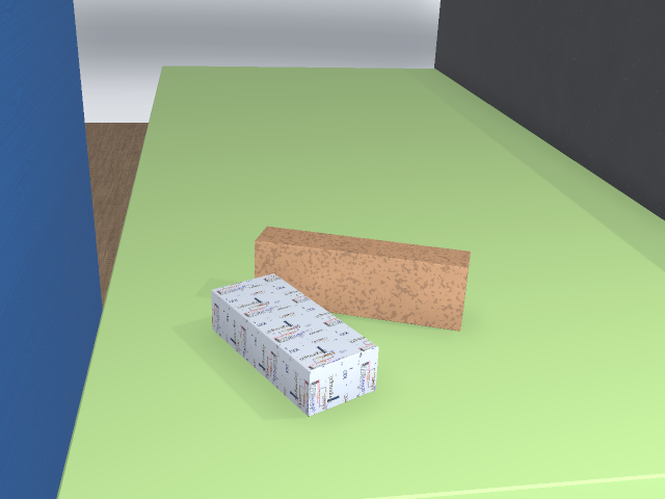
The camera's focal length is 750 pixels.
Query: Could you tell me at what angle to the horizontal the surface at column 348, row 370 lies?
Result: roughly 90°
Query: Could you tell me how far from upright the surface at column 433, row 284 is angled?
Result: roughly 0°
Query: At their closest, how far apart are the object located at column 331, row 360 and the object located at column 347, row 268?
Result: roughly 1.6 cm
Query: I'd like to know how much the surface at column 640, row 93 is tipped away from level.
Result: roughly 90°
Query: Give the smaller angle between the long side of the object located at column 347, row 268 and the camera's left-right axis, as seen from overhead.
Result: roughly 13°
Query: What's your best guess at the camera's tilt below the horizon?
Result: roughly 24°
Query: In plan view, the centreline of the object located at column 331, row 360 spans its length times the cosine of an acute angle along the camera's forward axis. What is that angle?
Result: roughly 37°
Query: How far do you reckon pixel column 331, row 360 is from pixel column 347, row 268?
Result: roughly 17.1 cm
